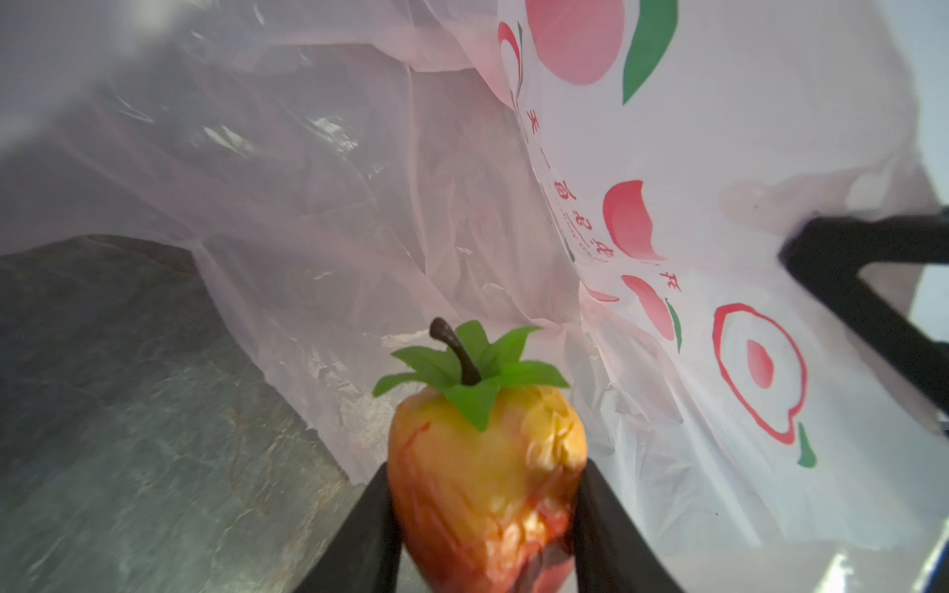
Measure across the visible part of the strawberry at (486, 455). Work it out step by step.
Physical size: about 4.8 cm
Edge pixels: (388, 473), (585, 439)
Size in pixels = sqrt((585 - 388)^2 + (473 - 439)^2) = 200 px
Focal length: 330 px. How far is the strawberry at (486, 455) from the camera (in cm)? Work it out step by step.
Depth = focal length * physical size / size in pixels = 330 * 4.8 / 200 = 7.9 cm
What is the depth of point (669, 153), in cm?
11.5
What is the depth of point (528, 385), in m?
0.084
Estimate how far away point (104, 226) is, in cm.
11.0
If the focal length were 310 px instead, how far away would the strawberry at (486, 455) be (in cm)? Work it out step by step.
Depth = focal length * physical size / size in pixels = 310 * 4.8 / 200 = 7.4 cm
